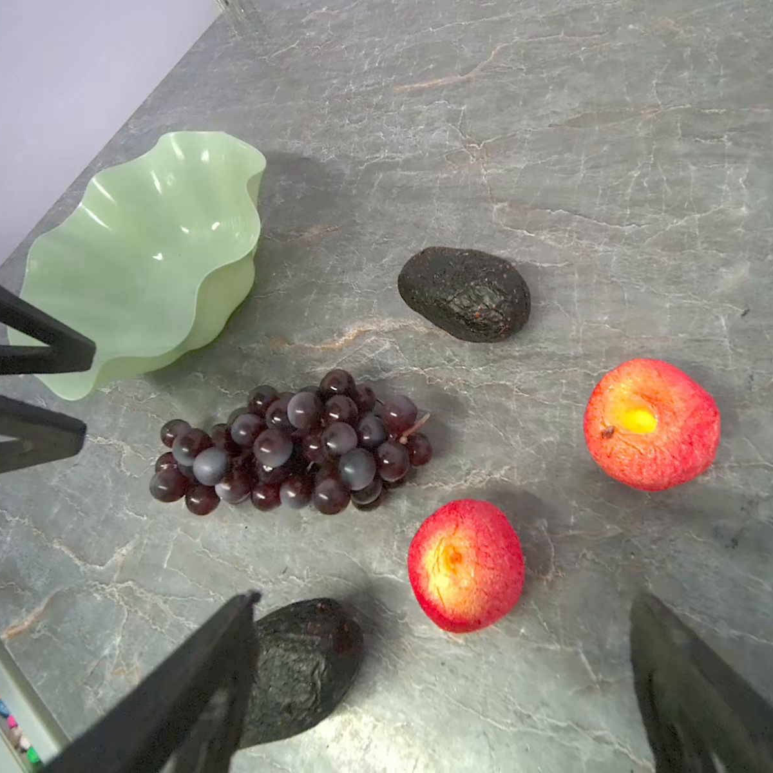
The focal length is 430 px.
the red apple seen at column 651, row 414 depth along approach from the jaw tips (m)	0.09
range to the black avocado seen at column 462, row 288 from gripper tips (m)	0.17
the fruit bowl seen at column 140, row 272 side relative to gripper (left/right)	left
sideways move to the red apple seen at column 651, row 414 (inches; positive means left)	-4
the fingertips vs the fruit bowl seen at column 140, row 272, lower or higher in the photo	lower
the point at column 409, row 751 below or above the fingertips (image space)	below
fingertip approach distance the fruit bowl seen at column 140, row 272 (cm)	34
